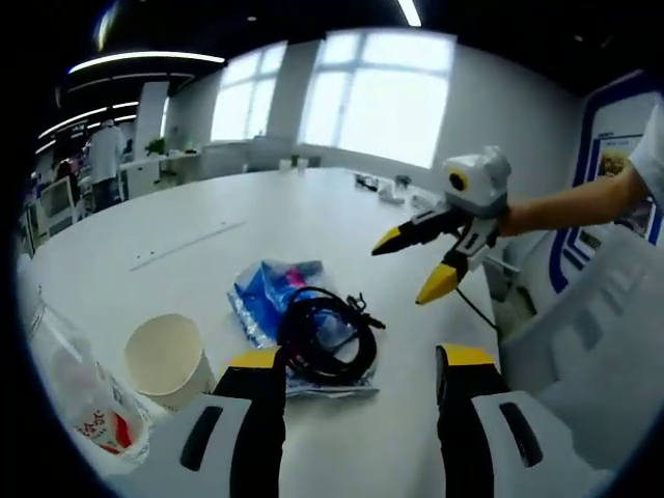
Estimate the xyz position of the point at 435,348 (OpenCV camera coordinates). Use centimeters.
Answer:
(10.5, 12.0, 25.3)

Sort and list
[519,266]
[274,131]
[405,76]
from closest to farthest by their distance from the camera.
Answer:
[519,266], [405,76], [274,131]

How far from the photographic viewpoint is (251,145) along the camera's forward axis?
2029 millimetres

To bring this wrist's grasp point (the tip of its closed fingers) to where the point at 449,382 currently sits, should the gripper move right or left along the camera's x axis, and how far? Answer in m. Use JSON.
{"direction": "right", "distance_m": 0.040}

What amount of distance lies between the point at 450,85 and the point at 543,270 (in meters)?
2.044

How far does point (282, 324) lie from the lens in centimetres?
19.9

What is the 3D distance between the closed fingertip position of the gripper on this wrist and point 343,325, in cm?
10.0

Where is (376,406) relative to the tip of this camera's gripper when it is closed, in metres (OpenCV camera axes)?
(0.024, 0.094, 0.050)

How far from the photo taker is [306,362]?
17.4 cm

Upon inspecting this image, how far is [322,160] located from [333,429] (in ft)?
9.091

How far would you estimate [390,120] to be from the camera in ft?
6.807

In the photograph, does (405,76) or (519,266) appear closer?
(519,266)

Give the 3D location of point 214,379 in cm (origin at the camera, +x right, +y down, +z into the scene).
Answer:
(-11.2, 10.0, 13.0)

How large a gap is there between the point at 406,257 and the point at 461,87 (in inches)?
90.78

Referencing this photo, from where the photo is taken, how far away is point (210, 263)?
1.042 feet

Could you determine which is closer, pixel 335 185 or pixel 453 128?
pixel 335 185

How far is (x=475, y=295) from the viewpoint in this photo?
38.4 centimetres

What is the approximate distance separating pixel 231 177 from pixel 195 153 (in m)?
2.454

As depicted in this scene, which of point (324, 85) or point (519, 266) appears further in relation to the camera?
point (324, 85)

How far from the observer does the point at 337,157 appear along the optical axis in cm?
246.2

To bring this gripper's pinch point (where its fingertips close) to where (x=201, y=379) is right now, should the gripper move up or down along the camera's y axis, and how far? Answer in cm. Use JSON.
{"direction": "down", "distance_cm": 3.1}

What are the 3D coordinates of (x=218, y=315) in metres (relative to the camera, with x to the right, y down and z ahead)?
(-0.169, 0.076, 0.230)

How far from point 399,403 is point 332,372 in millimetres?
77

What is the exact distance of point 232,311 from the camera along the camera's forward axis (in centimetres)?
24.3

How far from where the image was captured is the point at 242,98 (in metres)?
2.646

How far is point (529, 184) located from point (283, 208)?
2.359m

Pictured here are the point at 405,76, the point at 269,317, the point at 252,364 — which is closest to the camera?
the point at 252,364
